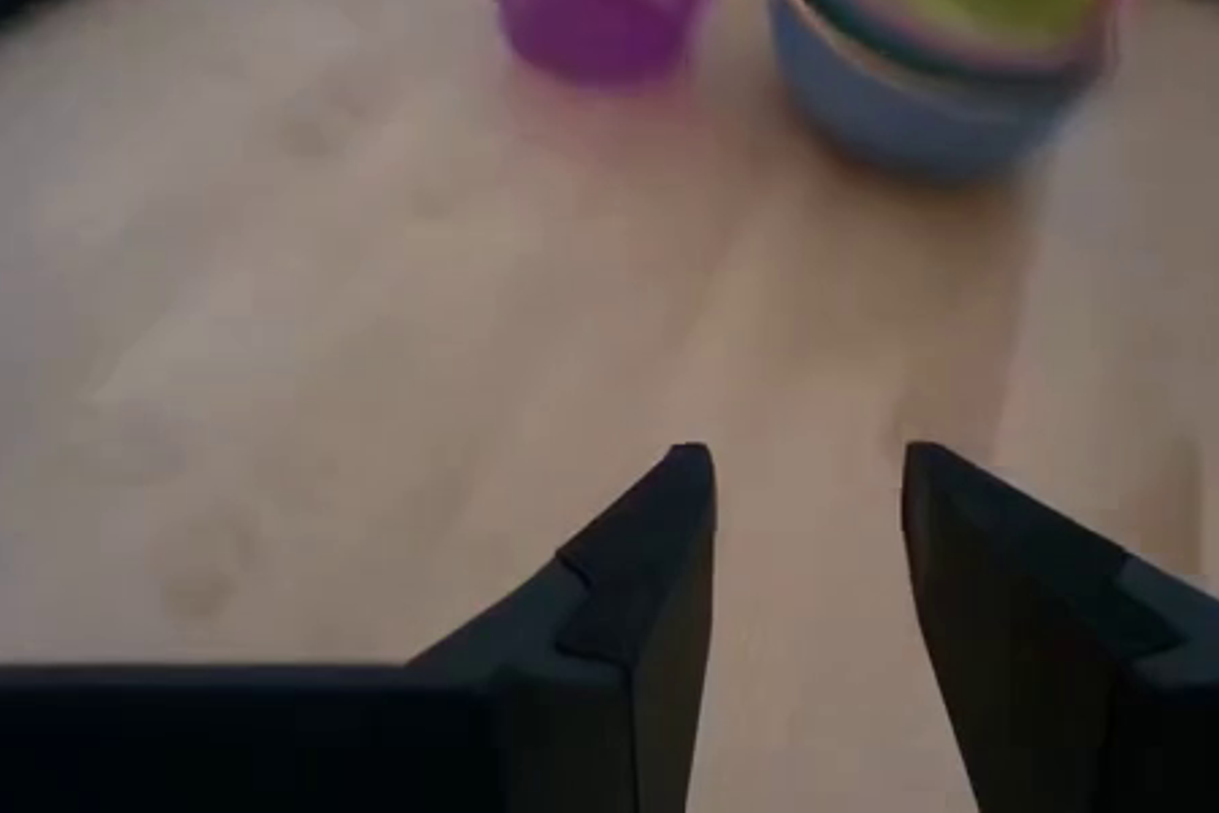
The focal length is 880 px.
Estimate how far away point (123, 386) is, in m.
0.307
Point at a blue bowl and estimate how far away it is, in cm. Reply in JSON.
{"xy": [930, 126], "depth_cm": 38.6}
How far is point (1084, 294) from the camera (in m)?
0.414
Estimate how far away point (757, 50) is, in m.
0.486
